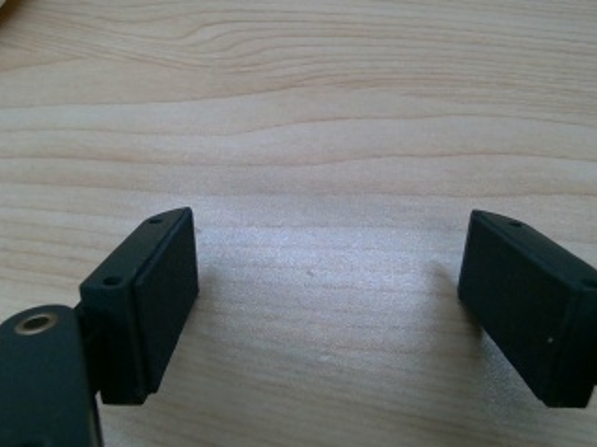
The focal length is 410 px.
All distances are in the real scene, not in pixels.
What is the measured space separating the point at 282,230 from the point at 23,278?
7.0 cm

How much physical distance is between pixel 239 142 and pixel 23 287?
2.83 inches

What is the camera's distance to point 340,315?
10.3 centimetres

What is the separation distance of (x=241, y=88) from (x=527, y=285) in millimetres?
107

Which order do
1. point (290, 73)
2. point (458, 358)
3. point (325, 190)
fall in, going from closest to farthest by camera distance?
point (458, 358) < point (325, 190) < point (290, 73)

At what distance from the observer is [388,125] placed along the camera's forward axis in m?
0.13

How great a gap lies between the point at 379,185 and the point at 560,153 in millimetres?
60

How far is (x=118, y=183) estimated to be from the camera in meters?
0.12

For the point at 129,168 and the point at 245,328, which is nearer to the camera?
the point at 245,328

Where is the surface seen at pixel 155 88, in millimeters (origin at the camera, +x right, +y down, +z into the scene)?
(-49, -46, 138)

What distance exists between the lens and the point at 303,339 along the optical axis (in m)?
0.10

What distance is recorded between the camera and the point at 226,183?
0.12m

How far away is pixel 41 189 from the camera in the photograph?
119 mm

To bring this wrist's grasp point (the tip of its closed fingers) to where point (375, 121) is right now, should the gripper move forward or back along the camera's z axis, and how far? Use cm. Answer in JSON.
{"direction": "forward", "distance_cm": 2.0}

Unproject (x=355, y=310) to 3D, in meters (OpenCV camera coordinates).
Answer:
(0.015, 0.022, 0.104)

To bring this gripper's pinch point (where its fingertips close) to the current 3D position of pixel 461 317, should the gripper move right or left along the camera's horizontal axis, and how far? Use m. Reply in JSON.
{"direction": "right", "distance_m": 0.034}

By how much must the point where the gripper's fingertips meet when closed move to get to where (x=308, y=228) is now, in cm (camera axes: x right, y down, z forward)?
(-0.5, -0.5, 0.2)

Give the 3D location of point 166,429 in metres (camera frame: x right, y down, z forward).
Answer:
(-0.030, 0.046, 0.091)

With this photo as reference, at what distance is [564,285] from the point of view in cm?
6.3

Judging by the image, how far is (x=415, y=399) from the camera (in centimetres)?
9.5

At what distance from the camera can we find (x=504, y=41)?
0.15m

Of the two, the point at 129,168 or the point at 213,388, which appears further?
the point at 129,168

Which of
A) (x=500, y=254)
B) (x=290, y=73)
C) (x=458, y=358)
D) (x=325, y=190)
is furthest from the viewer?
(x=290, y=73)

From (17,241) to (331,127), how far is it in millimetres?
97

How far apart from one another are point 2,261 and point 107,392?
65mm

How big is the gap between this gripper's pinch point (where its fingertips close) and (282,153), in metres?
0.03

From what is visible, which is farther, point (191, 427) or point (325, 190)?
point (325, 190)
